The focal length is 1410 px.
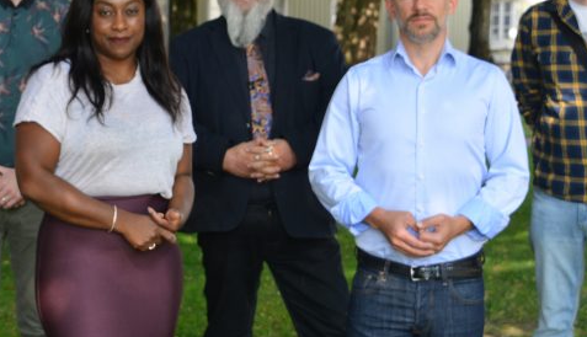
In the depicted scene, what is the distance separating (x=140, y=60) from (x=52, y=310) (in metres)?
0.98

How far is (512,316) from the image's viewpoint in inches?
421

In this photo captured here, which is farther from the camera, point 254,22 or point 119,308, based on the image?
point 254,22

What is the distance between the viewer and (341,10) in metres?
20.8

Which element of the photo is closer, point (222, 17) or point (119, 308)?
point (119, 308)

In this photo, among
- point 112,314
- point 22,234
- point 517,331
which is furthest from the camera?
point 517,331

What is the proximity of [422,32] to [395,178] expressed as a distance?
0.53 m

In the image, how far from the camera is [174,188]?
17.6 feet

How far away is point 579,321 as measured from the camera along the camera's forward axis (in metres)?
10.3

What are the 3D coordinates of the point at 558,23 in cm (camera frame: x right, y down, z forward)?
(121, -66, 655)

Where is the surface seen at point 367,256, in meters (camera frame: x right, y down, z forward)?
(0.27, 0.32, 5.18)

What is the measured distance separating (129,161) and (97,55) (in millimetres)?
399

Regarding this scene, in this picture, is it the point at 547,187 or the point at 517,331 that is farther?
the point at 517,331

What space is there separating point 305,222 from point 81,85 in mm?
1572

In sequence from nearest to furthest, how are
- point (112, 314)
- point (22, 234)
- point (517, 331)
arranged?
point (112, 314) → point (22, 234) → point (517, 331)

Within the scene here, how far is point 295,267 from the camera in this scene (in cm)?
634

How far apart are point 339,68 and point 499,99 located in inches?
53.6

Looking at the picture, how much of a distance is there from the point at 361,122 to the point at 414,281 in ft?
2.05

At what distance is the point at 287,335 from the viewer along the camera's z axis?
986cm

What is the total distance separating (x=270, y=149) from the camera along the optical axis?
608 cm

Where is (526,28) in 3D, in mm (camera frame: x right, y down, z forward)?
(1086, -653, 6670)

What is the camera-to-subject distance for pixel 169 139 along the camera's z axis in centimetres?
517

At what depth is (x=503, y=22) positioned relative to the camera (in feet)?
180
